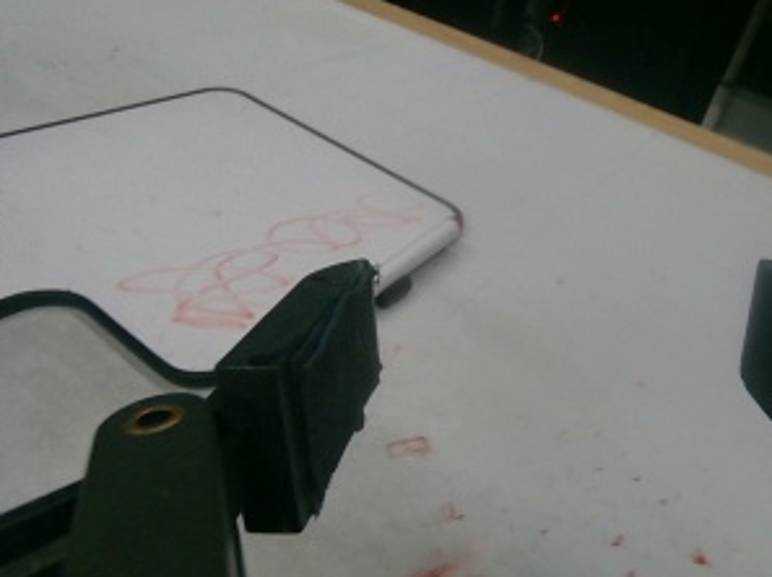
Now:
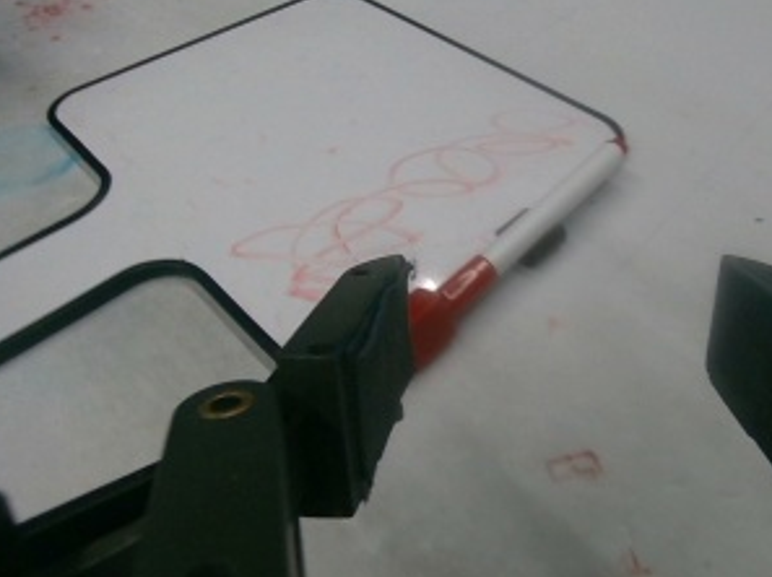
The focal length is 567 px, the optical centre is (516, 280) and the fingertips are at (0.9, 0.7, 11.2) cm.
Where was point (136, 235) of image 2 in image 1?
[21, 269]
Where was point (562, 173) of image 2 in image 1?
[411, 239]
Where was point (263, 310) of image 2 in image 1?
[149, 333]
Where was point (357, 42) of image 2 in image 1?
[243, 132]
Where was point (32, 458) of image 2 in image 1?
out of view
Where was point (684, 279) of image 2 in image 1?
[503, 320]
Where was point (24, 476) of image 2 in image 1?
out of view
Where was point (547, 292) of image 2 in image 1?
[394, 326]
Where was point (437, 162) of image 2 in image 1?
[310, 227]
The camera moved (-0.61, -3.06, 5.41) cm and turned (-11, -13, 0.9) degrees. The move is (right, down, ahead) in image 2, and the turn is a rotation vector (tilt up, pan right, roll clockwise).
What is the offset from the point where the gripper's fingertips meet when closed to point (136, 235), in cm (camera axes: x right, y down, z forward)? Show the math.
Same point in image 1: (21, 269)
Lens distortion: small
Without the rotation = (21, 269) rotated by (11, 13, -0.9) degrees = (205, 174)
Shift in x = 205 - 136 = 69 px
Pixels from centre = 205 - 516 = -311 px
Depth = (focal length * move right - pixels from centre * move ahead) / shift = (567 * (-0.61) - (-311) * 5.41) / 69 = (-345.87 - (-1682.51)) / 69 = 1336.64 / 69 = 19.4 cm
Right of the camera: about -13.2 cm
Down from the camera: about -1.5 cm
From the fingertips = (right, down, depth) - fingertips = (-13.2, -1.5, 19.4) - (0.9, 0.7, 11.2) = (-14.1, -2.2, 8.2) cm
If I closed now, would that point be between the fingertips? no
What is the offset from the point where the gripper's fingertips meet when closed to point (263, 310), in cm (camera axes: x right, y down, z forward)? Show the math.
Same point in image 1: (149, 333)
Lens distortion: small
Without the rotation = (149, 333) rotated by (11, 13, -0.9) degrees = (311, 228)
Shift in y = 228 - 310 = -82 px
Pixels from centre = 228 - 280 = -52 px
Depth = (focal length * move down - pixels from centre * move ahead) / shift = (567 * (-3.06) - (-52) * 5.41) / (-82) = (-1735.02 - (-281.32)) / (-82) = -1453.7 / (-82) = 17.7 cm
Right of the camera = (x - centre x) * depth / focal length = (263 - 516) * 17.7 / 567 = -7.9 cm
Down from the camera = (y - centre y) * depth / focal length = (310 - 280) * 17.7 / 567 = 0.9 cm
From the fingertips = (right, down, depth) - fingertips = (-7.9, 0.9, 17.7) - (0.9, 0.7, 11.2) = (-8.8, 0.2, 6.5) cm
If I closed now, would that point be between the fingertips? no
